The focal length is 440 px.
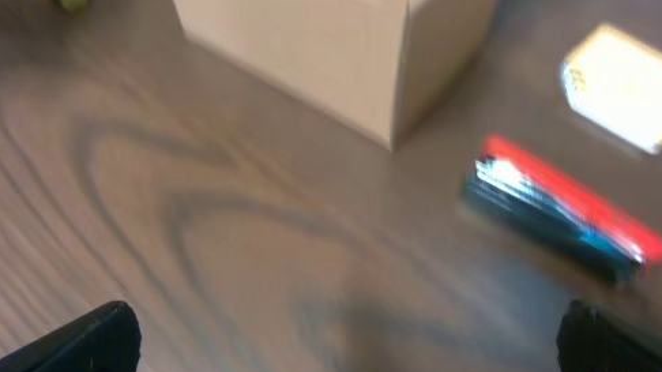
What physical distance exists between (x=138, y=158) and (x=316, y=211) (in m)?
0.119

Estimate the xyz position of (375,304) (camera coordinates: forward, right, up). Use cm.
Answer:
(22.2, 2.2, -5.9)

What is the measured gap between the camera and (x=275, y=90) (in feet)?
1.011

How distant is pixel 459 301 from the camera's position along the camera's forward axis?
22.2 cm

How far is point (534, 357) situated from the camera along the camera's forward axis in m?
0.206

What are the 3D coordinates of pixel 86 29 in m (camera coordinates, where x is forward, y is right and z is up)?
(0.350, -0.193, 0.124)

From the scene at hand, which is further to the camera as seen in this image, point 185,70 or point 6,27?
point 6,27

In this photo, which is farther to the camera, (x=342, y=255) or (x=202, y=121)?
(x=202, y=121)

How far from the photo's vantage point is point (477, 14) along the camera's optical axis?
0.919 ft

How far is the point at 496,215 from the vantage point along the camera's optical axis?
24.6cm

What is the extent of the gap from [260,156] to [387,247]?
98mm

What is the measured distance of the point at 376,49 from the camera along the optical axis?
226mm

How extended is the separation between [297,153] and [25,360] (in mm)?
213

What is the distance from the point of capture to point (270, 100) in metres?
0.303

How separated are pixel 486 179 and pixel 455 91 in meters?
0.086

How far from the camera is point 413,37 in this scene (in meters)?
0.216

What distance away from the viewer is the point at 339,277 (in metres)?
0.231

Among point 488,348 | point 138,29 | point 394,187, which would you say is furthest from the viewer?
point 138,29

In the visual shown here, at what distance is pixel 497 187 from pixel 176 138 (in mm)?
199

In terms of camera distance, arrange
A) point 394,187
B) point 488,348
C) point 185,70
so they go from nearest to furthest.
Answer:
point 488,348, point 394,187, point 185,70

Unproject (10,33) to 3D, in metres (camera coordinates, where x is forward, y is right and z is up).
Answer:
(0.349, -0.253, 0.121)

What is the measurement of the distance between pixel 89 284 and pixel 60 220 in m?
0.048

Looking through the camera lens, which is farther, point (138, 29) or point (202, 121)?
point (138, 29)
